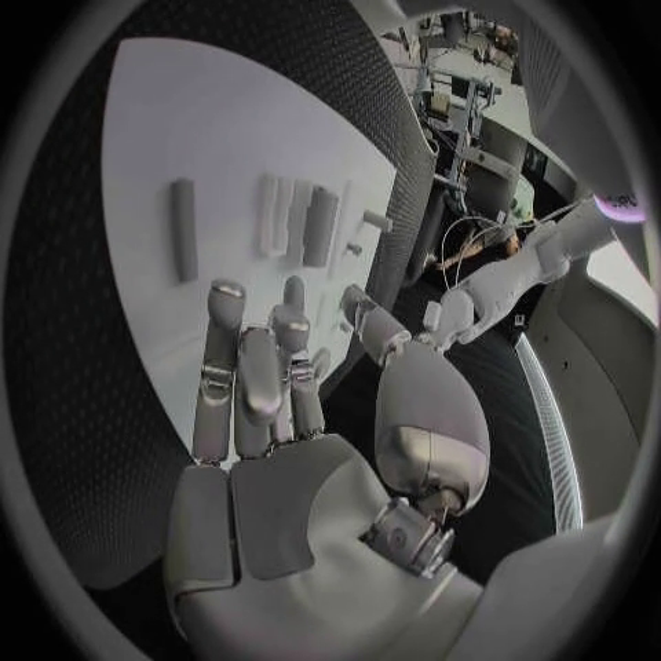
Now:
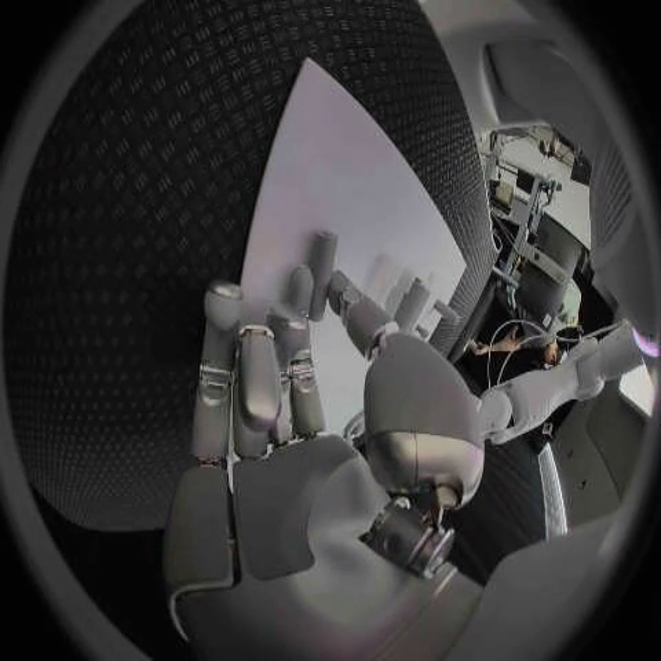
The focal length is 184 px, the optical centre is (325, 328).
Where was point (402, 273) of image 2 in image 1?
[307, 190]
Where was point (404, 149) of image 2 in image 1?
[269, 61]
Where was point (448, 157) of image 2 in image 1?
[342, 60]
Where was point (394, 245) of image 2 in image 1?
[285, 162]
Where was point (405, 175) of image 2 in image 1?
[278, 86]
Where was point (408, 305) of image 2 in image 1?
[315, 219]
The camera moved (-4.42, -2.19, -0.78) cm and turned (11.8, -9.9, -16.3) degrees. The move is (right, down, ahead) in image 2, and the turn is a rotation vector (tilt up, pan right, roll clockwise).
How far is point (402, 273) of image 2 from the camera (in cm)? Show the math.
Match in image 1: (307, 190)
Lens distortion: too large to triangulate
Depth ≈ 18.2 cm
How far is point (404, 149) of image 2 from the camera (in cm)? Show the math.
Match in image 1: (269, 61)
Lens distortion: too large to triangulate
Depth ≈ 11.0 cm
